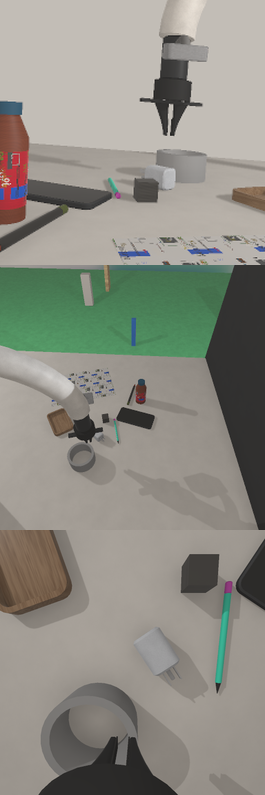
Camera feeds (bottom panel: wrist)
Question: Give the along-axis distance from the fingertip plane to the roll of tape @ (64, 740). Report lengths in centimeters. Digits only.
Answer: 5.7

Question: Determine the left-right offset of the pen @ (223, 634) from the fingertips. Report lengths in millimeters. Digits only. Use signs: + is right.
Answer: +104

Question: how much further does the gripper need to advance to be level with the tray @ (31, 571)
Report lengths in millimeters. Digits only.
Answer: 78

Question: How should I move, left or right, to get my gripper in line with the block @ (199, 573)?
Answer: right

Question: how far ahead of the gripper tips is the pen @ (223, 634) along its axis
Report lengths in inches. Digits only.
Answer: 3.0

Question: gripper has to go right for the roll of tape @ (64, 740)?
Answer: No.

